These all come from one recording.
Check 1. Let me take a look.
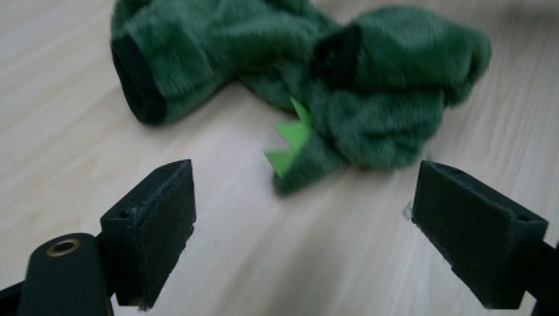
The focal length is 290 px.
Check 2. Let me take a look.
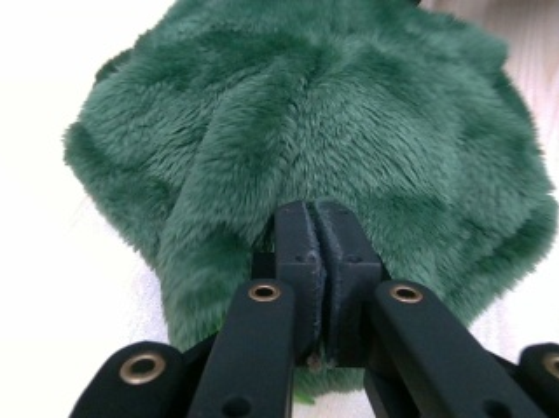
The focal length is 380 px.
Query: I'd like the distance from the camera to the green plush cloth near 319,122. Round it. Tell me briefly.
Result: Somewhere near 0.12 m.
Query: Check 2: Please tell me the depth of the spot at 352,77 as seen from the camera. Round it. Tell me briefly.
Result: 0.13 m.
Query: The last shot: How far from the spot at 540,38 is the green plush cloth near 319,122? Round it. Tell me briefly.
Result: Close to 0.17 m.
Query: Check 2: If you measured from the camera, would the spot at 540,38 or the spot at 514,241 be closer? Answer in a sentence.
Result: The spot at 514,241 is the nearer one.
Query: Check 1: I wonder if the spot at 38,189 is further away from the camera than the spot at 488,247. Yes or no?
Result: yes
